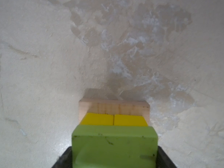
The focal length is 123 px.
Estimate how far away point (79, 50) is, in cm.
13.7
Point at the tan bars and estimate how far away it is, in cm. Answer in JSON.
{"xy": [114, 107], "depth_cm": 12.9}
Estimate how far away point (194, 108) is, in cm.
14.1
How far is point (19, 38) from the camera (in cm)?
13.8
